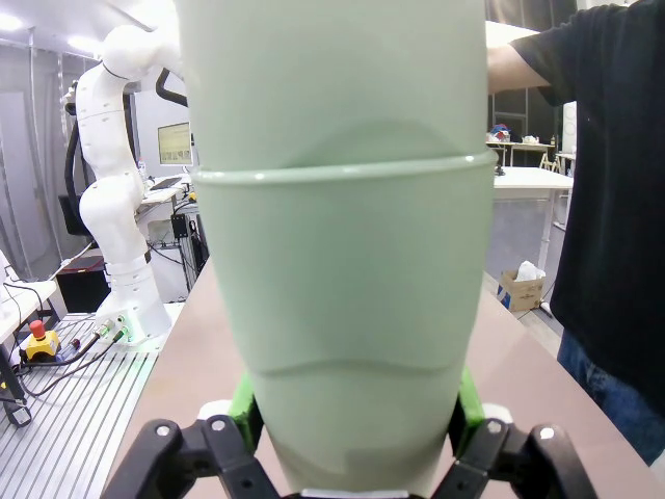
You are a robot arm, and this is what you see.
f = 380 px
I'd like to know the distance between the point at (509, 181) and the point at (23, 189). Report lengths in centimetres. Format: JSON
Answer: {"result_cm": 442.1}
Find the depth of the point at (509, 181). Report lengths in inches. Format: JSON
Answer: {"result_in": 72.8}
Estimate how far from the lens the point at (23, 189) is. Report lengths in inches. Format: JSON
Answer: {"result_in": 116.5}
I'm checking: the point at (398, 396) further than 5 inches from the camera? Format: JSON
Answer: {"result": false}
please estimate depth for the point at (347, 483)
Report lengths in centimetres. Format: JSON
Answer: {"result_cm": 10.4}
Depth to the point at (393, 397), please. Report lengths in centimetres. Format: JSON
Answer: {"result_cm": 8.8}
